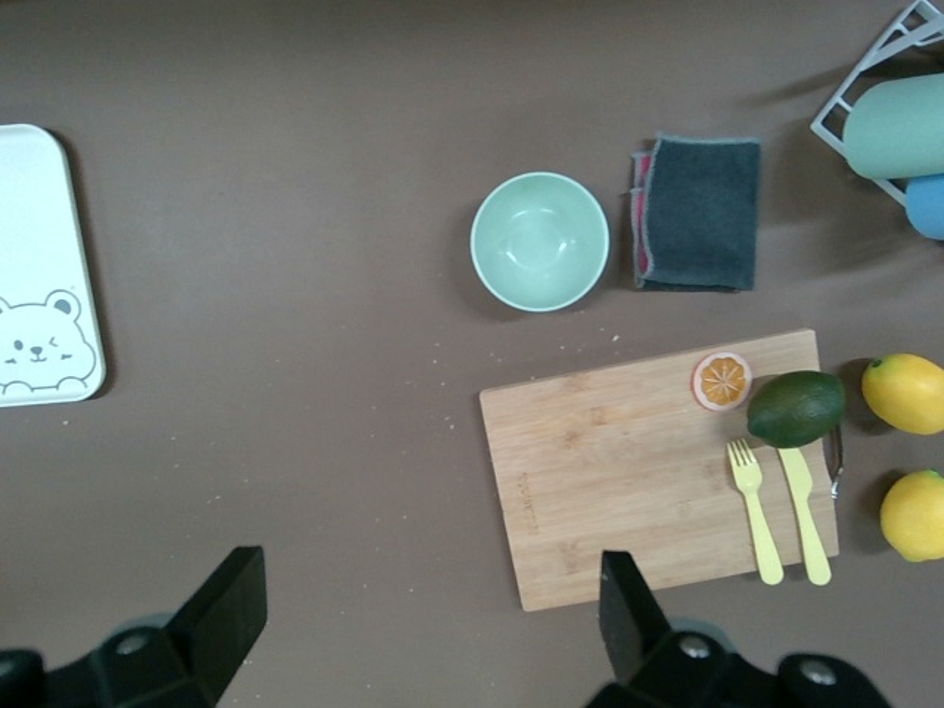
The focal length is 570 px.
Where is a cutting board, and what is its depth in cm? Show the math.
Position in the image: (620, 472)
Opposite edges: (645, 360), (687, 582)
Span in the image = sqrt((687 - 645)^2 + (582 - 360)^2) = 226 px
Actual span ≈ 23.5 cm
Depth = focal length * actual span / span in the image = 570 * 23.5 / 226 = 59.3 cm
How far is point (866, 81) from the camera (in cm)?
51.8
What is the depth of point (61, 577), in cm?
60.7
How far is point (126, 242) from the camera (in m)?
0.555
